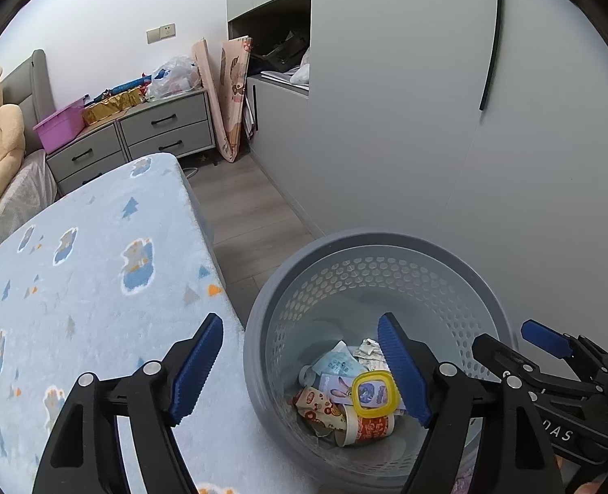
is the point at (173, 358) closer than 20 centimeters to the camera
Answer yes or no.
yes
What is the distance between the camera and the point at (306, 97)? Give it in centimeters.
65.7
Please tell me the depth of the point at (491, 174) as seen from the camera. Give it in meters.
0.273
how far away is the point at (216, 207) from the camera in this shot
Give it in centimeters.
106.3
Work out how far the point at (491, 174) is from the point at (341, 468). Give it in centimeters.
38.4
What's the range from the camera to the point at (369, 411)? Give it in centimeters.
29.4
